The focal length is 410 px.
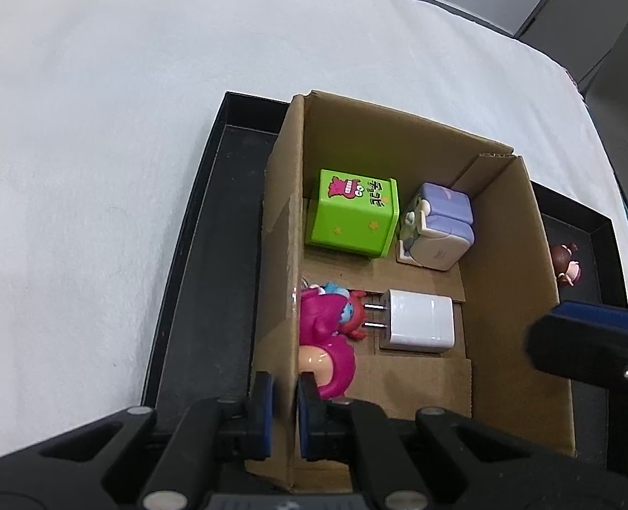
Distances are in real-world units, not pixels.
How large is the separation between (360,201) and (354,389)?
0.370 feet

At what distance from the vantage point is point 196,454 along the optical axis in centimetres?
6.9

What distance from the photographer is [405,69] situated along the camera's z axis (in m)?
0.420

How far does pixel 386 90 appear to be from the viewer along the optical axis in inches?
15.54

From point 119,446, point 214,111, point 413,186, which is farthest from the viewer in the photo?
point 214,111

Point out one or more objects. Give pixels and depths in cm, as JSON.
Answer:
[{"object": "cardboard box", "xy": [285, 257], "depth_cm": 17.1}, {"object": "white charger", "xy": [418, 322], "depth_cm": 25.8}, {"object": "lilac block", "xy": [438, 227], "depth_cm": 26.3}, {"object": "black tray", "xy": [207, 268], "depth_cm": 26.0}, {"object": "white cloth", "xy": [41, 135], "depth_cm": 27.0}, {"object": "green cube", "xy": [355, 213], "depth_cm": 24.4}]

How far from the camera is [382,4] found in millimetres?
470

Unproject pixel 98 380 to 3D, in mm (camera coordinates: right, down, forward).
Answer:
(-127, 73, 212)

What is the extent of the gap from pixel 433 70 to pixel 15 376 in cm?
49.4

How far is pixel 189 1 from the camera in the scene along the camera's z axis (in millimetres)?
385

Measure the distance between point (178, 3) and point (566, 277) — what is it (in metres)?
0.482

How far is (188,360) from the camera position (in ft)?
0.759

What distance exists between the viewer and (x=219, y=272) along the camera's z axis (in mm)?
261

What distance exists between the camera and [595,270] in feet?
1.221

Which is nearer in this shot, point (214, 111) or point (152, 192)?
point (152, 192)

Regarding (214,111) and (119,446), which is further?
(214,111)

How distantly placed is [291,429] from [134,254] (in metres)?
0.172

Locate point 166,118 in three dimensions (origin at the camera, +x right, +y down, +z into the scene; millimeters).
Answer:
(-117, -112, 306)
